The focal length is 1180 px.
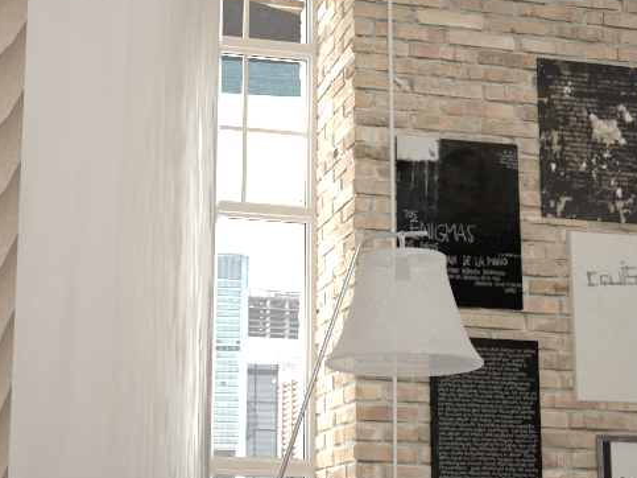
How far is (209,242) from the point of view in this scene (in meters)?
0.20

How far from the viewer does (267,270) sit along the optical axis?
587 centimetres

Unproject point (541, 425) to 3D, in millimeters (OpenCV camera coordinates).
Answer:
(989, 834, 5301)

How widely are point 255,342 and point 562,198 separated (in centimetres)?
160

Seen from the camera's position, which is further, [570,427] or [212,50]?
[570,427]

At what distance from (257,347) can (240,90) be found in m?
1.33

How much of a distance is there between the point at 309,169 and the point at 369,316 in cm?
282

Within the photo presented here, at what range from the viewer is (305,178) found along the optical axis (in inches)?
238

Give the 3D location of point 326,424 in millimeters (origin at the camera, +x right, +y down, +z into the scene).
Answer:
(38, 873, 5513)

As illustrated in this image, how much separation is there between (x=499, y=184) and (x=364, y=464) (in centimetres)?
144

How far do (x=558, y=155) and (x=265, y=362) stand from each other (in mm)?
1696

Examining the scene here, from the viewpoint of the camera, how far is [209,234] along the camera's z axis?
0.66ft

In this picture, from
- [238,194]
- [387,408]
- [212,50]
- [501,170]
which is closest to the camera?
[212,50]

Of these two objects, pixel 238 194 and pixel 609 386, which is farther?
pixel 238 194

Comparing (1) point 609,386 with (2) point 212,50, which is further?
(1) point 609,386

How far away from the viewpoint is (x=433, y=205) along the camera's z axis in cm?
540

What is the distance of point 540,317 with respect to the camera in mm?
5428

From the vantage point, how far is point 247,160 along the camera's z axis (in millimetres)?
5988

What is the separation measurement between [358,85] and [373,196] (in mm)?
524

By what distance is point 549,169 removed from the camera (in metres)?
5.61

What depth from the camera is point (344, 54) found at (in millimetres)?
5656

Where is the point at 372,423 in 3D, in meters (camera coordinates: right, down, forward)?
(0.23, 0.80, 5.10)

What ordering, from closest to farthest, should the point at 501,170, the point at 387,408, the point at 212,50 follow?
the point at 212,50 < the point at 387,408 < the point at 501,170
